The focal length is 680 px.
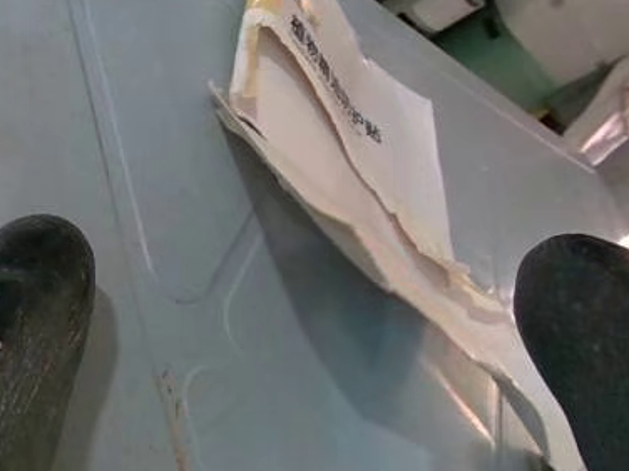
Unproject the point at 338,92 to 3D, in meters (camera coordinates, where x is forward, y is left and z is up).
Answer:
(0.211, -0.007, 0.045)

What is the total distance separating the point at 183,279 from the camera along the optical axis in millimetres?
126

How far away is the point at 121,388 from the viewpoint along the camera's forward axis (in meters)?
0.10

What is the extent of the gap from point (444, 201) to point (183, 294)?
163 mm

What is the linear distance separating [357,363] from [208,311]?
0.150ft

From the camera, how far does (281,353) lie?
138 mm

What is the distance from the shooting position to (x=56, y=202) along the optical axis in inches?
4.40

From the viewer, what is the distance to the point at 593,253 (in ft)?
0.30

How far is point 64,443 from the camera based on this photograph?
9.2cm

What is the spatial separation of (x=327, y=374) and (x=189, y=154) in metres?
0.06

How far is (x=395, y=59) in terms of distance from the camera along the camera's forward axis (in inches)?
12.57

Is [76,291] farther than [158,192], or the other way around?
[158,192]

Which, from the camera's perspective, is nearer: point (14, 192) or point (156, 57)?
point (14, 192)

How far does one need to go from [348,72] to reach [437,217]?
6.4 centimetres

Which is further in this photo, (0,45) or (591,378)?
(0,45)

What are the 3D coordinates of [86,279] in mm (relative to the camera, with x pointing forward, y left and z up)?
(89, 31, -6)

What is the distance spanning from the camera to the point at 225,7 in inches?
7.56

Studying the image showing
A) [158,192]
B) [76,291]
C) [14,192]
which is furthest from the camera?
[158,192]

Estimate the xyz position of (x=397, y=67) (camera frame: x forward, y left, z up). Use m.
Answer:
(0.317, -0.038, 0.079)

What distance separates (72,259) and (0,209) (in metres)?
0.03

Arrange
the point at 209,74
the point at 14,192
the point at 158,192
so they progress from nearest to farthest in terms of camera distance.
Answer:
1. the point at 14,192
2. the point at 158,192
3. the point at 209,74

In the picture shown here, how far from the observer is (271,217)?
0.16 metres
